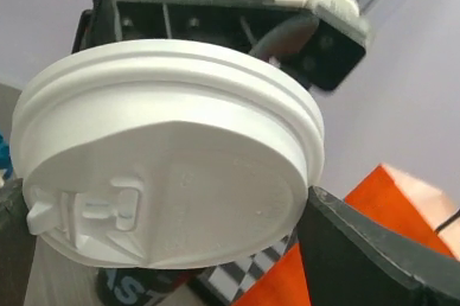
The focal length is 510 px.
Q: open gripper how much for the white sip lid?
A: 79 millimetres
